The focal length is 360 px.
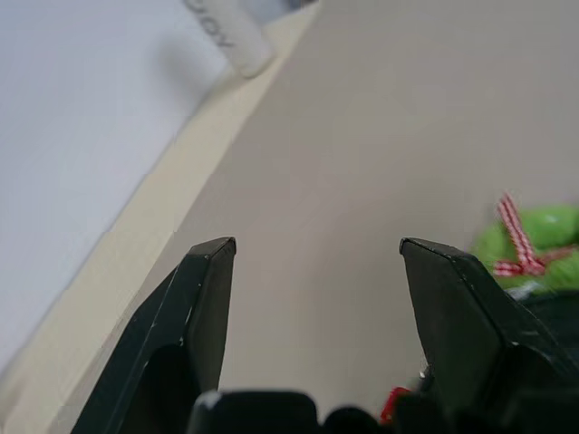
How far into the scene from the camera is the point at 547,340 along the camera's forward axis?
59 mm

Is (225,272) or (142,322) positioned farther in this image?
(225,272)

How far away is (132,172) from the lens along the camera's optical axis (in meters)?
0.587

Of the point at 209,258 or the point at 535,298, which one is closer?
the point at 209,258

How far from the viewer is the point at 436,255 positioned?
3.26 inches

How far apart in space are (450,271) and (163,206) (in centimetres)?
47.8

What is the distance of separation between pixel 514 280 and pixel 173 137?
1.928 ft

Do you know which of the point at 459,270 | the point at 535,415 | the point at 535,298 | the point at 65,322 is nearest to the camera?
the point at 535,415

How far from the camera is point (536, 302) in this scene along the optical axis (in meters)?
0.156

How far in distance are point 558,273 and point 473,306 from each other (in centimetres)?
12.2

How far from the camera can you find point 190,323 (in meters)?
0.062

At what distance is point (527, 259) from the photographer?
16.7 centimetres

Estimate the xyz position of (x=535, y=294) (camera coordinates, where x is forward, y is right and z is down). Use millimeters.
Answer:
(158, 110, 35)

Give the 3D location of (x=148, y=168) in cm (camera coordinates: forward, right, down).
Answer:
(60.4, -23.8, -8.3)

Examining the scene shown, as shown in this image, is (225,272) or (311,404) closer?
(311,404)

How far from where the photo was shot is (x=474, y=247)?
0.196 m

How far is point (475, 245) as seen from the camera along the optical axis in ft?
0.649

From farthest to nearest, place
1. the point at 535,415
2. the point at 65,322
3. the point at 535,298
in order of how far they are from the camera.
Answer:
the point at 65,322
the point at 535,298
the point at 535,415

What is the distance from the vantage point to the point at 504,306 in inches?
2.53

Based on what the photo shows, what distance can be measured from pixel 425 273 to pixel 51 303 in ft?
1.900

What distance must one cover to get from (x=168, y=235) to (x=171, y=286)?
393 mm

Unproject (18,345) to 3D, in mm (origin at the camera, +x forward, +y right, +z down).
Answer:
(491, -375, 179)

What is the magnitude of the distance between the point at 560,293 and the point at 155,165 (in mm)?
590
